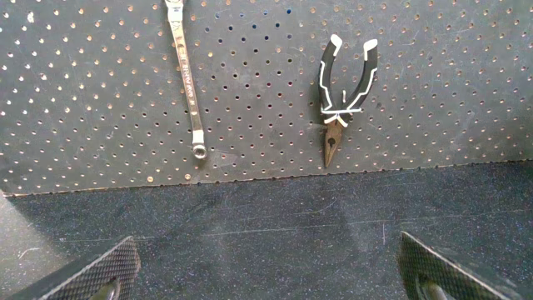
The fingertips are 14.9 cm off the table.
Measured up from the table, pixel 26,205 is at 0.0 cm.
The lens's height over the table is 23.0 cm.
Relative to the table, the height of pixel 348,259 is 0.0 cm.
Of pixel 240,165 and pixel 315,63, pixel 240,165 is lower.
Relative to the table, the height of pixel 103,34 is 19.7 cm.
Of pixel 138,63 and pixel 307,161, pixel 307,161 is lower.
